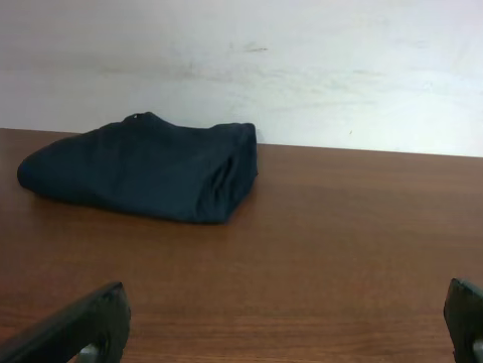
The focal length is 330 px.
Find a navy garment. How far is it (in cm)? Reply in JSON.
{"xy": [146, 166], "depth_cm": 42.2}
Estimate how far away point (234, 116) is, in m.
0.605
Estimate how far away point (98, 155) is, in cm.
43.0
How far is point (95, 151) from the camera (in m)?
0.435
